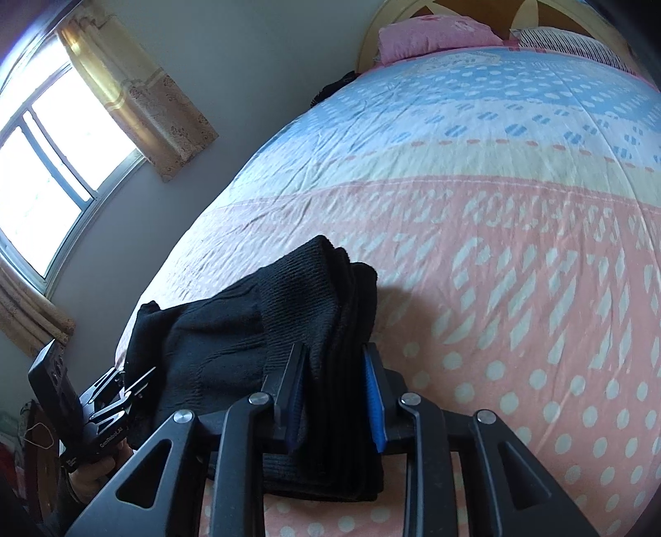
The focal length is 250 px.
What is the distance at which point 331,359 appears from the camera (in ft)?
0.361

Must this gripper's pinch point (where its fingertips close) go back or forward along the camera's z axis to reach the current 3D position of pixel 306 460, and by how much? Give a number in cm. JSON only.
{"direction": "back", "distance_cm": 3.7}

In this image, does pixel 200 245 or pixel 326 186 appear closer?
pixel 326 186

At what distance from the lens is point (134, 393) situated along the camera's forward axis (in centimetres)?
17.4

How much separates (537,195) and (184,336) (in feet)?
1.051

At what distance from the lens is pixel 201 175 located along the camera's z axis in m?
1.180

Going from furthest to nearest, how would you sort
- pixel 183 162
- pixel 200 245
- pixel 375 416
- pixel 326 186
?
pixel 183 162, pixel 200 245, pixel 326 186, pixel 375 416

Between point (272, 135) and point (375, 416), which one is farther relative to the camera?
point (272, 135)

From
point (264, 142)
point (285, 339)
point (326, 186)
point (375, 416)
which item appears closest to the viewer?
point (375, 416)

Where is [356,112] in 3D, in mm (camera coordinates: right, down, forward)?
(49, -375, 463)

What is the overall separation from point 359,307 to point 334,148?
1.074 ft

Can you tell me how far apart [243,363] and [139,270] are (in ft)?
4.291

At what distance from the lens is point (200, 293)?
0.296 metres

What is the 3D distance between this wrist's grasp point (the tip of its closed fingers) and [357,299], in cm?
3.0

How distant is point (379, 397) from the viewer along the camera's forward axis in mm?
79

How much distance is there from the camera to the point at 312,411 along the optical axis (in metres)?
0.100

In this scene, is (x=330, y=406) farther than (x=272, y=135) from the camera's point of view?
No

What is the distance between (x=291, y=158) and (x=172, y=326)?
369 millimetres

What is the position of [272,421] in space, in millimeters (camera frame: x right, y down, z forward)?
(-20, 43, 70)

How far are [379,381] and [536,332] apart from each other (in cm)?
9.3

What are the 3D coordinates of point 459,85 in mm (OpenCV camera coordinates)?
(249, -393, 342)

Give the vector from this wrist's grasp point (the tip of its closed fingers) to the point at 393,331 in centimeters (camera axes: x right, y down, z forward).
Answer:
(3.4, -0.8, 1.9)

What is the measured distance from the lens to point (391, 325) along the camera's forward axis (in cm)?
15.1

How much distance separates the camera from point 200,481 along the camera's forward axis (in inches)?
1.94

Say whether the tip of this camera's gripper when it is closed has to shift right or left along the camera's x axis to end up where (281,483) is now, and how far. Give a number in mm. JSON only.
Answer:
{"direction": "left", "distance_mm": 27}

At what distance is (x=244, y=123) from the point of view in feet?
4.205

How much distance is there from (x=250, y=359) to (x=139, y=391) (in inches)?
6.02
